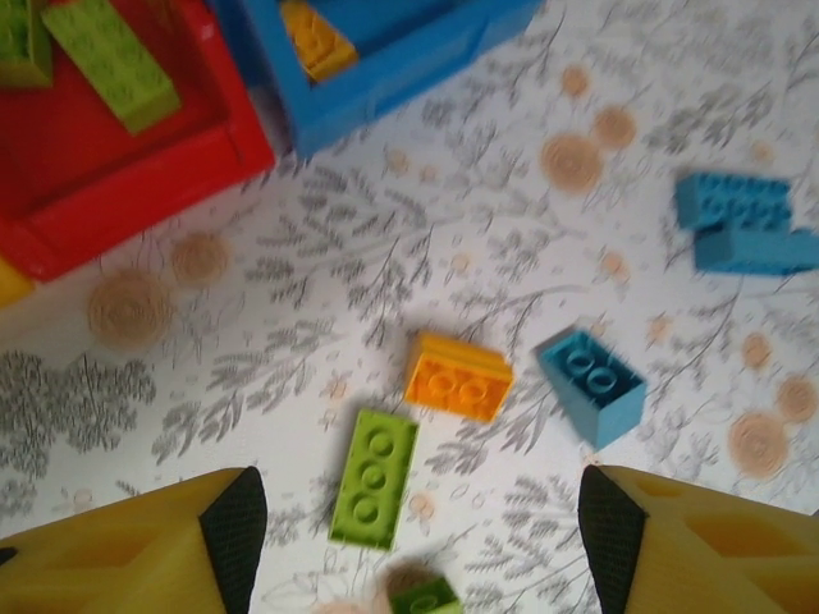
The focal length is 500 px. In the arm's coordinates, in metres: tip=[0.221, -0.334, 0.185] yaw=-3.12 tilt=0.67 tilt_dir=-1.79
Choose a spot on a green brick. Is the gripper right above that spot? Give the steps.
Green brick: at (90, 28)
Spot straight below the gripper: (361, 438)
Gap right in the picture ≈ -0.138 m
Gap up in the picture ≈ 0.201 m
Picture right, in the arm's axes = (cos(yaw), sin(yaw)) = (cos(-3.12), sin(-3.12)) = (-1.000, -0.022)
Picture up, in the arm's axes = (-sin(yaw), cos(yaw)) = (0.022, -1.000)
Move = gap right × picture right + gap up × picture up = -0.138 × (-1.000, -0.022) + 0.201 × (0.022, -1.000) = (0.142, -0.198) m
Target = tip + move = (0.221, -0.334) + (0.142, -0.198) = (0.363, -0.532) m
Length of the move = √(0.142² + (-0.198)²) = 0.244 m
Lined up (within 0.02 m)? 0.244 ≥ 0.02, so no
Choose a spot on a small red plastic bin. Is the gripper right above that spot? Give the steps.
Small red plastic bin: at (72, 172)
Spot straight below the gripper: (361, 438)
Gap right in the picture ≈ -0.148 m
Gap up in the picture ≈ 0.133 m
Picture right, in the arm's axes = (cos(yaw), sin(yaw)) = (cos(-3.12), sin(-3.12)) = (-1.000, -0.022)
Picture up, in the arm's axes = (-sin(yaw), cos(yaw)) = (0.022, -1.000)
Move = gap right × picture right + gap up × picture up = -0.148 × (-1.000, -0.022) + 0.133 × (0.022, -1.000) = (0.151, -0.130) m
Target = tip + move = (0.221, -0.334) + (0.151, -0.130) = (0.372, -0.464) m
Length of the move = √(0.151² + (-0.130)²) = 0.199 m
Lined up (within 0.02 m)? 0.199 ≥ 0.02, so no
